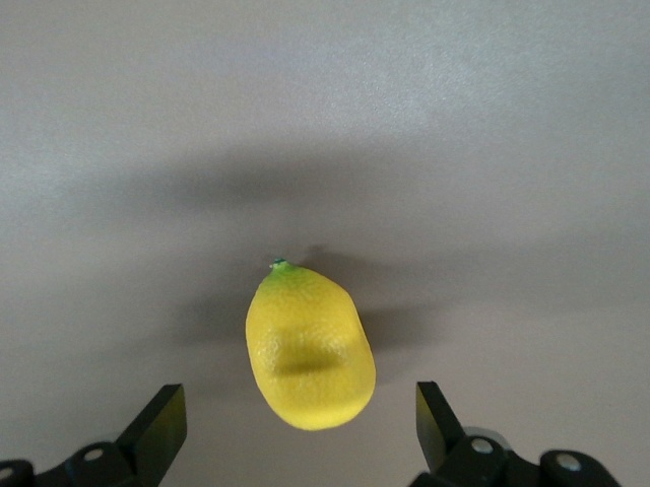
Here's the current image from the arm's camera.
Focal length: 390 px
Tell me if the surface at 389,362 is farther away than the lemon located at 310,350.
yep
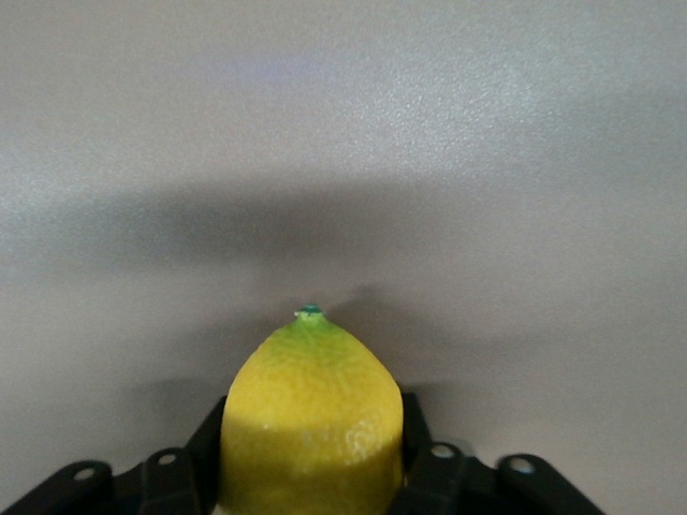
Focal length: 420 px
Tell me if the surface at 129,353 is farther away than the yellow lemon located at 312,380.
yep
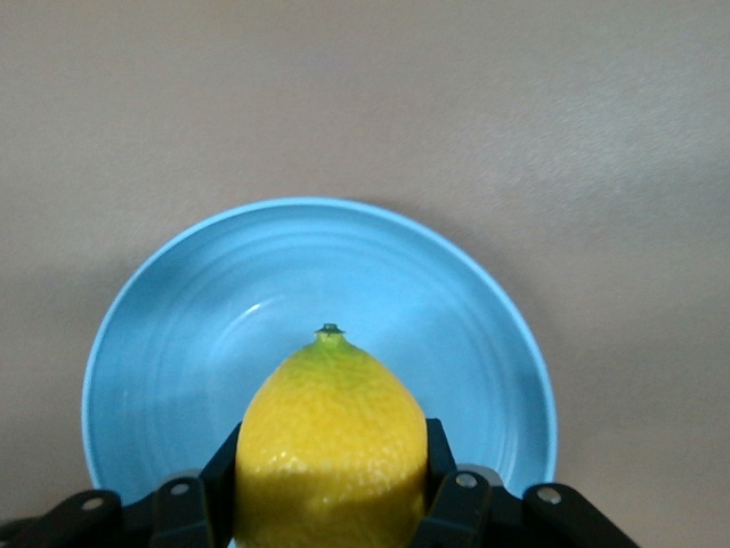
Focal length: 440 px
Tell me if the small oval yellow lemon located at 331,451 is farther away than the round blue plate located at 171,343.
nope
